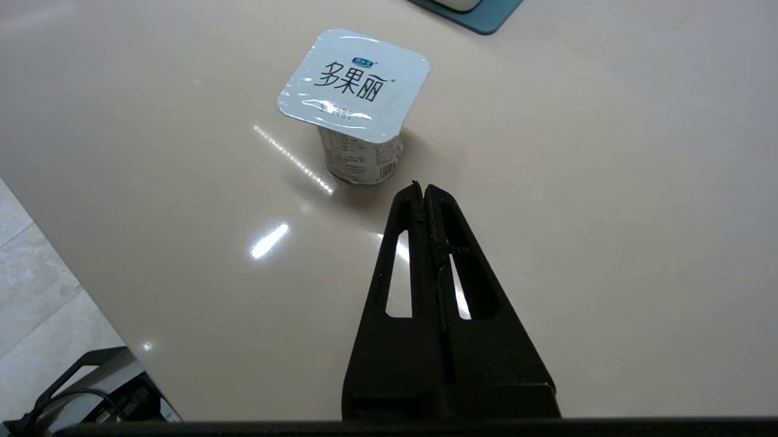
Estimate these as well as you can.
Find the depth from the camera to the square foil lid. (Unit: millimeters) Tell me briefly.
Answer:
The depth of the square foil lid is 208 millimeters.
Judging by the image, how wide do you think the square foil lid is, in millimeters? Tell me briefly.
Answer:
The square foil lid measures 64 millimeters across.
